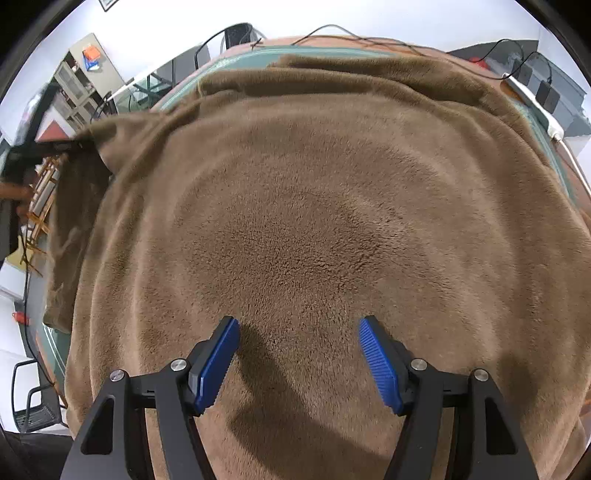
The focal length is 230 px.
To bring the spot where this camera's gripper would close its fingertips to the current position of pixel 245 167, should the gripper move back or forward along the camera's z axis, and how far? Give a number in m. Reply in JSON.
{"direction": "forward", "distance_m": 0.046}

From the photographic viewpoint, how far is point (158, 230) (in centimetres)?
16.6

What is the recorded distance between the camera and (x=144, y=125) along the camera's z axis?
0.205 metres

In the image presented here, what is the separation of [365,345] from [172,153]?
0.255 meters

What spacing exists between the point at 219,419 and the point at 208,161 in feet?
0.682

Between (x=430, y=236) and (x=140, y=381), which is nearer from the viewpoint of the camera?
(x=140, y=381)

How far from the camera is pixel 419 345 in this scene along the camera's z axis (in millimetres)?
105

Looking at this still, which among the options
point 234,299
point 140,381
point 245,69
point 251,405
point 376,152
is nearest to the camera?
point 140,381

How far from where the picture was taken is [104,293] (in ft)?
0.499

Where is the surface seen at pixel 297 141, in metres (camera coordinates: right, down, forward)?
(-0.002, -0.100, 0.177)

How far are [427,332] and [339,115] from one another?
0.197 m

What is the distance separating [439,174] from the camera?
0.468ft

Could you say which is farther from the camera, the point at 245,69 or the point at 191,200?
the point at 245,69

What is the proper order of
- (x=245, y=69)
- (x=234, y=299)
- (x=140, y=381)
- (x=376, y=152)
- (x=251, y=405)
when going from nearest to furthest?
(x=140, y=381), (x=251, y=405), (x=234, y=299), (x=376, y=152), (x=245, y=69)

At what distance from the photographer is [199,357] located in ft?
0.252

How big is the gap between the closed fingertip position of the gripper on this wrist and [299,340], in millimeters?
14

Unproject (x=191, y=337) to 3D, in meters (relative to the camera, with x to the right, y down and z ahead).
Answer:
(-0.068, 0.050, 0.127)

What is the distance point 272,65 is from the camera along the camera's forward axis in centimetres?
20.6

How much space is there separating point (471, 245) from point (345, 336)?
10.2cm

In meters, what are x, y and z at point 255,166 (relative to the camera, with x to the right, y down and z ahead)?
(-0.036, -0.076, 0.173)

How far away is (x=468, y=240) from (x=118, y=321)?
0.272m

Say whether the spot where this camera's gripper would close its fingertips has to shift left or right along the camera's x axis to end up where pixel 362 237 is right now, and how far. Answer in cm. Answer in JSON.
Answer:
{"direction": "right", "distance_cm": 3.7}

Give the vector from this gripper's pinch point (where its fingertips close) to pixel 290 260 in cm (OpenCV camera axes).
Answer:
(-0.6, -3.5, 0.7)

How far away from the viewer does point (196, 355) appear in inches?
3.16

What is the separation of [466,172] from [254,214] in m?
0.174

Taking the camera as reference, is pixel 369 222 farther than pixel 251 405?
Yes

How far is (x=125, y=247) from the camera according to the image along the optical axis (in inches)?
6.54
